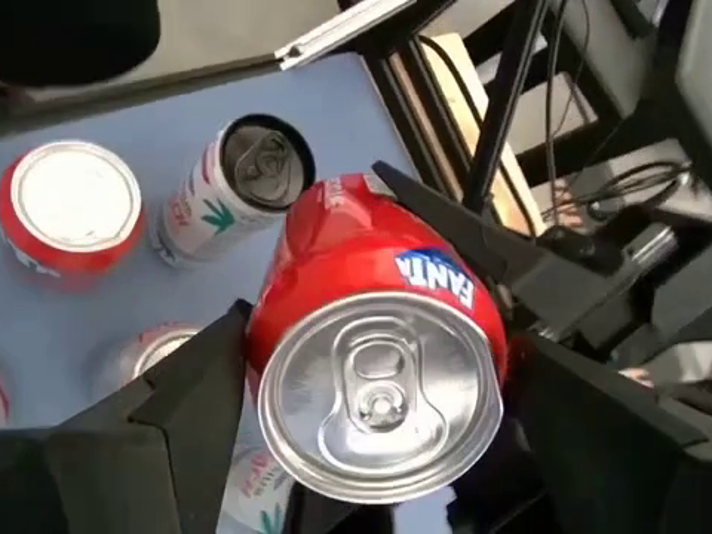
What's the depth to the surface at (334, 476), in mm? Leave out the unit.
103
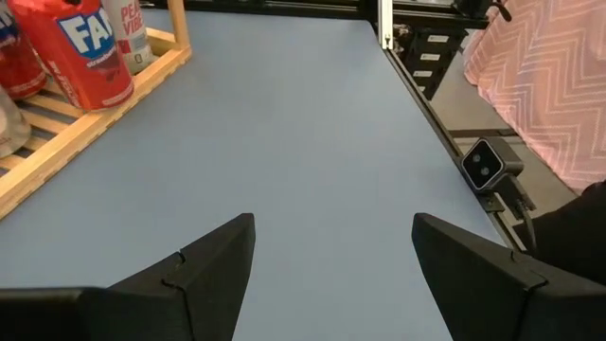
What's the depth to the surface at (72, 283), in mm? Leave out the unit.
224
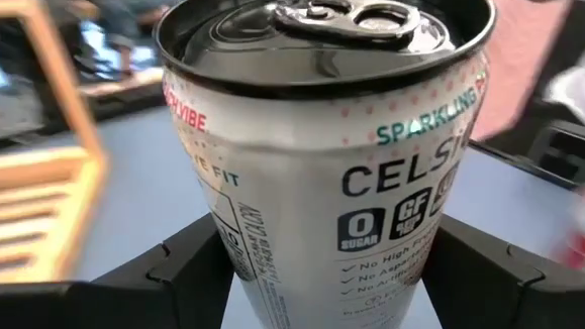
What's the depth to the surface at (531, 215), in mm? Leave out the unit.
279
